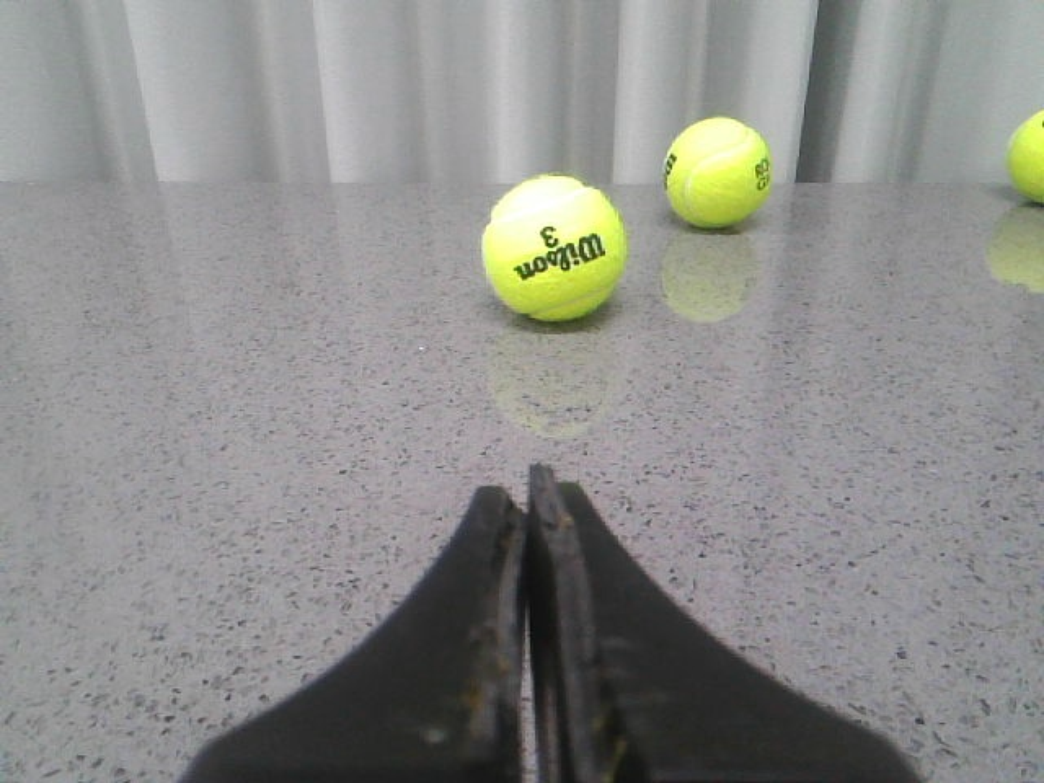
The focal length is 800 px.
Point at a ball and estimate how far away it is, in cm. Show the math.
Position in the image: (552, 237)
Edge pixels: (523, 313), (583, 184)
Span in the image = √((583 − 523)² + (313 − 184)²) = 142 px
True span ≈ 6.4 cm
Depth = focal length × true span ÷ span in the image = 800 × 6.4 ÷ 142 = 36.1 cm
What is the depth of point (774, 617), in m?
0.207
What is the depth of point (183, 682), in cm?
19.1
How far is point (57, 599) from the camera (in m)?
0.218
